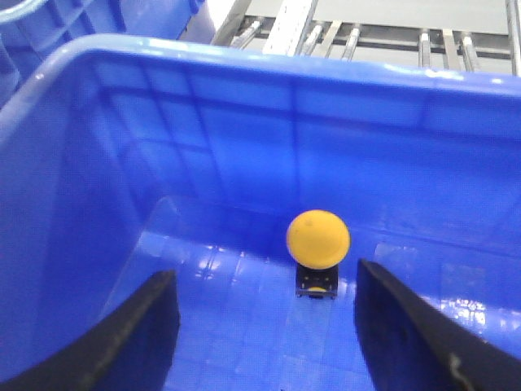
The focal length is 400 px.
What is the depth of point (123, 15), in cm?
37.4
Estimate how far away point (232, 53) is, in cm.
22.2
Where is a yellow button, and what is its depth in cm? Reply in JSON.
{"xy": [317, 236], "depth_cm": 24.5}
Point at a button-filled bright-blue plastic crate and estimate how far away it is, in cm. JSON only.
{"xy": [155, 155], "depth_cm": 31.5}
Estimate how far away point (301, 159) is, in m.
0.268
